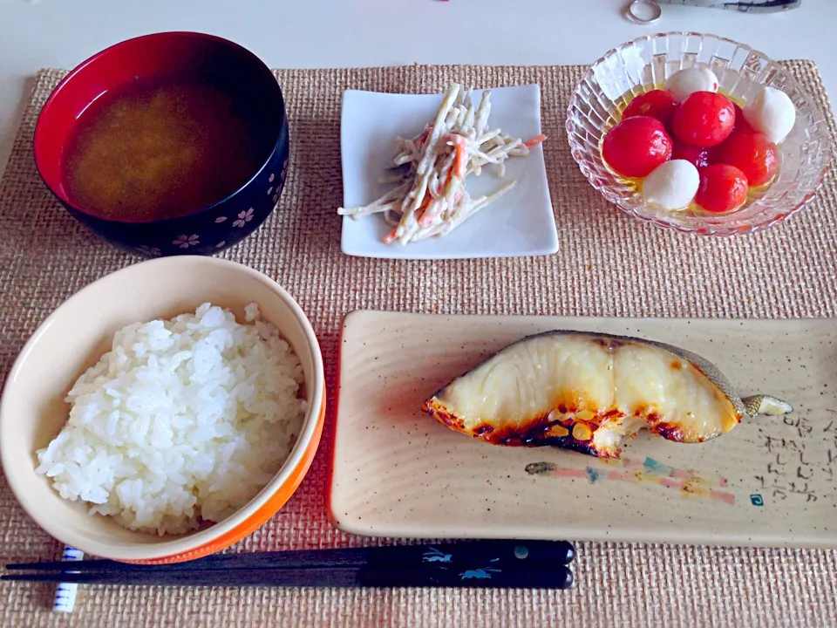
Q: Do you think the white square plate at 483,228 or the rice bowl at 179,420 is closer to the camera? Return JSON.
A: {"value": "rice bowl"}
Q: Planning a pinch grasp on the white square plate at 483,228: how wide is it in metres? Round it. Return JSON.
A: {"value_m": 0.10}
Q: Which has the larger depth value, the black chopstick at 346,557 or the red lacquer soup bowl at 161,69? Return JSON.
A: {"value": "red lacquer soup bowl"}
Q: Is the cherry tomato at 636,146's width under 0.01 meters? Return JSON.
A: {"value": false}
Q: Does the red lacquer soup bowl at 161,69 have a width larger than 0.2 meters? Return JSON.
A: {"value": false}
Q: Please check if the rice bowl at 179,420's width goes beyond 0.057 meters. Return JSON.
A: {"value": true}
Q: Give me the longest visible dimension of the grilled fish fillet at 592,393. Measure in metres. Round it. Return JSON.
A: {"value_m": 0.14}
